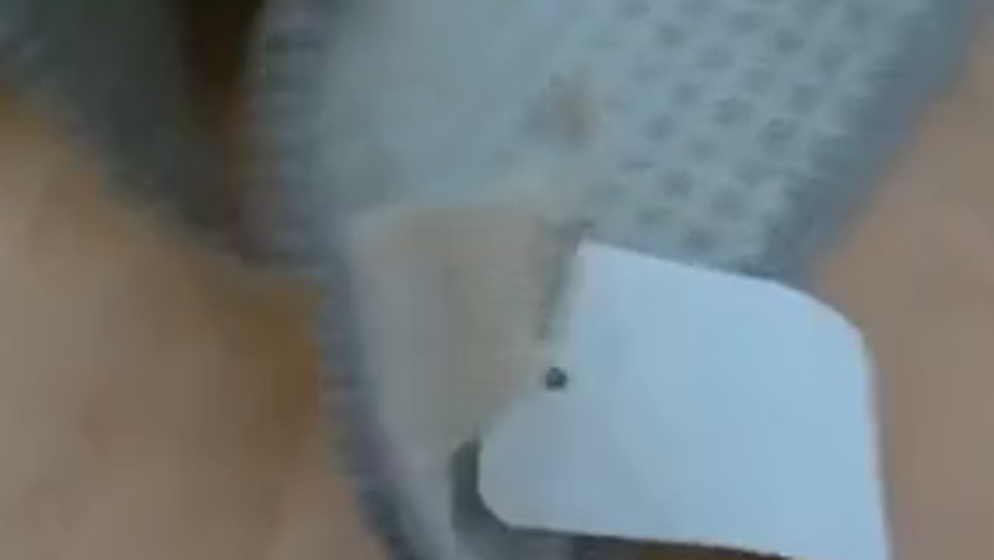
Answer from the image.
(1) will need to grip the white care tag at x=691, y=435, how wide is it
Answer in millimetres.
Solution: 39
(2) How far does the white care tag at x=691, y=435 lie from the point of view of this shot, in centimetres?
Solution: 12.8
